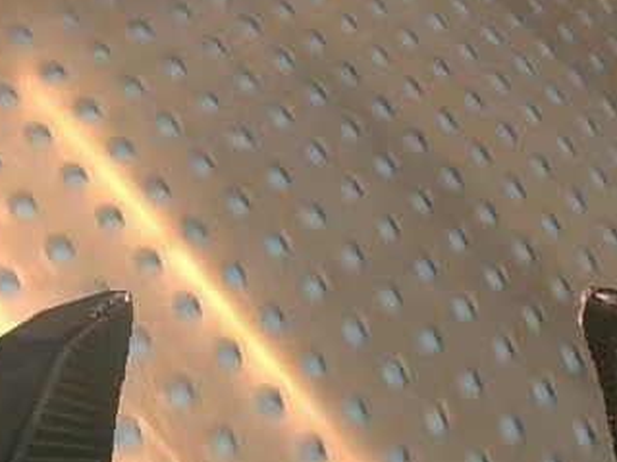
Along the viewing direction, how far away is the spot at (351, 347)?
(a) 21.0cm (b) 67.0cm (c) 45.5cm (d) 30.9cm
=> a
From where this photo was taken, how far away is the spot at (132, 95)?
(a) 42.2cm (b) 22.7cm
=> b
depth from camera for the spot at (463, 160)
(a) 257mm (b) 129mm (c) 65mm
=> a
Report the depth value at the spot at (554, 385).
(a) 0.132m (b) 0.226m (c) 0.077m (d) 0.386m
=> b
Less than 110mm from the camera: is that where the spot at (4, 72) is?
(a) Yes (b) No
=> b
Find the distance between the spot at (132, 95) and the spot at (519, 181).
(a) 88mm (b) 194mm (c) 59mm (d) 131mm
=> d
